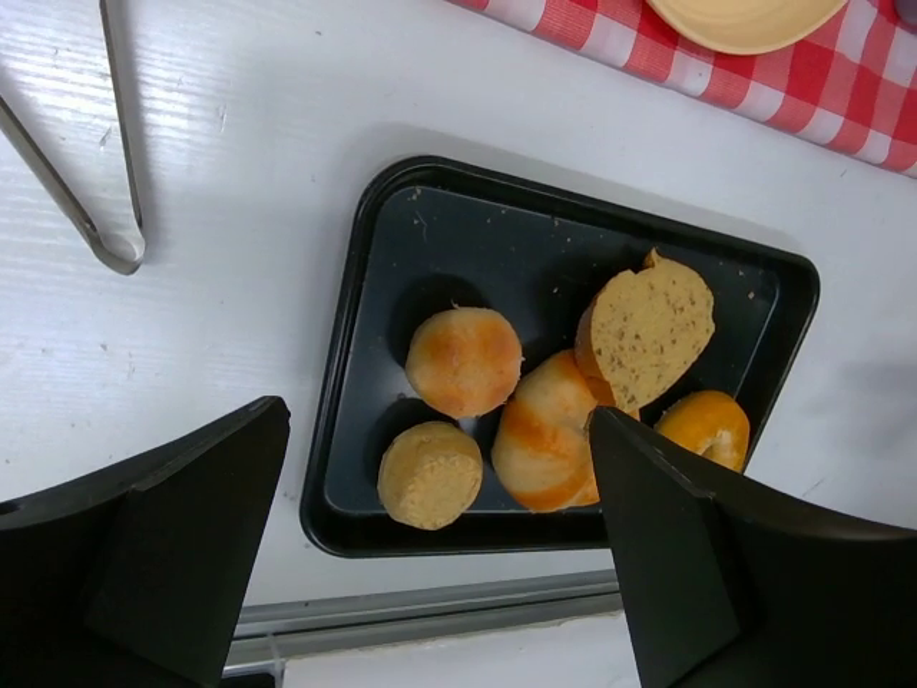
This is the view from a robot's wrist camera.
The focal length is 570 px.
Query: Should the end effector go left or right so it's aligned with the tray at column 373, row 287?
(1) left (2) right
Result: (1)
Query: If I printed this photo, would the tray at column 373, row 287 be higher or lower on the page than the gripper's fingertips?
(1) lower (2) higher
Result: (2)
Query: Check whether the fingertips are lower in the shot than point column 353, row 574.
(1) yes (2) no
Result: (2)
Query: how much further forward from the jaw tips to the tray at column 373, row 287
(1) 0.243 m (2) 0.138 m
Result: (2)
